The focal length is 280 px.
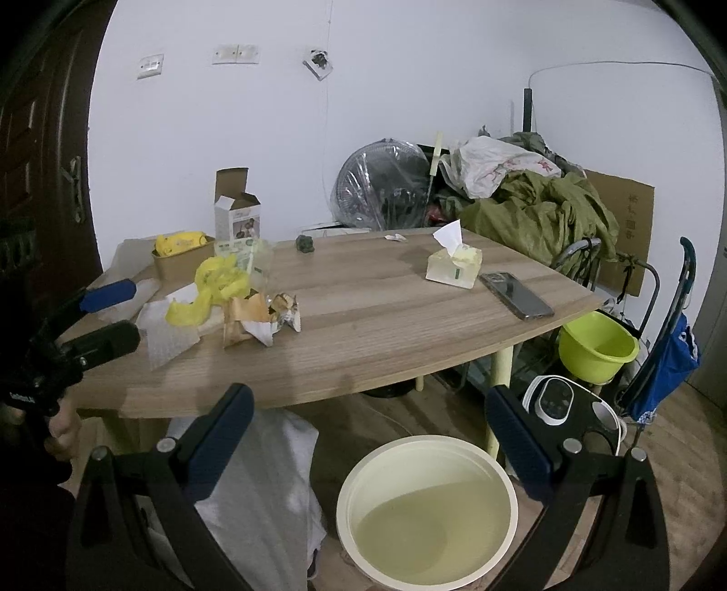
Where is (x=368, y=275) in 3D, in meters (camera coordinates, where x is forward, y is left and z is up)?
(0.542, -0.002, 0.056)

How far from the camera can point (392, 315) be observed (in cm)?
40.6

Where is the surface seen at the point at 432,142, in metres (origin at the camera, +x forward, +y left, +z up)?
(1.175, -0.322, 0.799)

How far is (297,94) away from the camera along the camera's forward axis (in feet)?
2.509

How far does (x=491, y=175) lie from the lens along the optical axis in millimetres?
942

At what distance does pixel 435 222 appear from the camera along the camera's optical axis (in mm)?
1108

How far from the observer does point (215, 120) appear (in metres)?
0.657

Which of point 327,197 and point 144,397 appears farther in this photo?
point 327,197

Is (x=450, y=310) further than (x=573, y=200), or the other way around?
(x=573, y=200)

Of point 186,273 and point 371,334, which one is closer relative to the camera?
point 371,334

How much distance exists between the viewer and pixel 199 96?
0.580m

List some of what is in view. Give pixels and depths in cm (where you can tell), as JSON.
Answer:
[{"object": "phone", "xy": [516, 296], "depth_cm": 43.9}, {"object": "blue trolley bag", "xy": [664, 364]}, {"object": "green basin", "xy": [595, 348]}, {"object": "yellow plastic bag", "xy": [218, 282], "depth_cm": 35.3}, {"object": "pale yellow bin", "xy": [427, 442], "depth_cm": 35.8}, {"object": "wooden table", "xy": [386, 328], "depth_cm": 37.9}]

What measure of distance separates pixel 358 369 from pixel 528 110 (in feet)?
6.415

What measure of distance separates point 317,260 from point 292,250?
0.113 metres

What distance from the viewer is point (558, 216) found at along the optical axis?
69.9 cm

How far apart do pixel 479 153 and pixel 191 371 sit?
1.140m

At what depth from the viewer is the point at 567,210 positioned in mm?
681

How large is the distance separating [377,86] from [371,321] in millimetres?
1059
